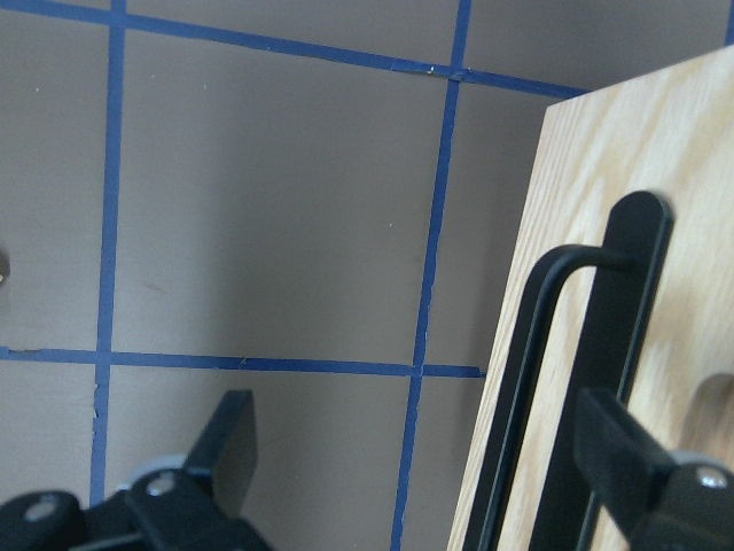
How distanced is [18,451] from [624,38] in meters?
0.557

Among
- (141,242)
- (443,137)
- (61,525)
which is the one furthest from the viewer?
(443,137)

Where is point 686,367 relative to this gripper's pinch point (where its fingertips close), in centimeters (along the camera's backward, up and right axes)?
(-6.3, 0.0, 11.7)

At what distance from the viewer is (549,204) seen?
0.307 metres

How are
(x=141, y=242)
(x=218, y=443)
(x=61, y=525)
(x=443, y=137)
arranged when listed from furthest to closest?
(x=443, y=137) → (x=141, y=242) → (x=218, y=443) → (x=61, y=525)

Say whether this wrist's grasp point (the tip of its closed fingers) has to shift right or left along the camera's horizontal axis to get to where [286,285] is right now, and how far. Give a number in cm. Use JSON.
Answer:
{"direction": "left", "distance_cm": 8.0}

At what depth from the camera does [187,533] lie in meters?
0.083

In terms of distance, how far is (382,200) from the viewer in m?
0.409

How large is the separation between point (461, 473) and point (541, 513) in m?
0.234

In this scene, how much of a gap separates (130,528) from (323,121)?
338mm

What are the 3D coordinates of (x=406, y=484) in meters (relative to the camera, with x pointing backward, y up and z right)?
(-0.448, -0.176, 0.025)

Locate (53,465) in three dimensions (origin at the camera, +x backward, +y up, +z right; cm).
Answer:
(-39.3, -14.1, -23.8)

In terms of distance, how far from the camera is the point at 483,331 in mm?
440

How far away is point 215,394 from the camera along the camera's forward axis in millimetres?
407

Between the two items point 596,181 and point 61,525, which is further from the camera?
point 596,181

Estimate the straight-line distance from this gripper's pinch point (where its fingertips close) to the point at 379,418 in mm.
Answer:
286

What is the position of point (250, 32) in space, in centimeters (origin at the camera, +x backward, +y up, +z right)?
(-37.5, 16.8, -8.8)

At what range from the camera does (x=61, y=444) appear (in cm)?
39.2

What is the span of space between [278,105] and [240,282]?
0.132 metres

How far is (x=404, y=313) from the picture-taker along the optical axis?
1.395 ft

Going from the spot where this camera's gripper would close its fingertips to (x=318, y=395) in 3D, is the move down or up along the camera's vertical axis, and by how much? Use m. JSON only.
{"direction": "down", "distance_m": 0.057}

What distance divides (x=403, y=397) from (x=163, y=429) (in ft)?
0.609

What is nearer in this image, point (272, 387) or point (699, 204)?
point (699, 204)

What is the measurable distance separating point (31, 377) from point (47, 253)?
3.56 inches

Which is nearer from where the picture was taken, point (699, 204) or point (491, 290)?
point (699, 204)

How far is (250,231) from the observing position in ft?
1.294

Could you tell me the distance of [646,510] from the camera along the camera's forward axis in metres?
0.107
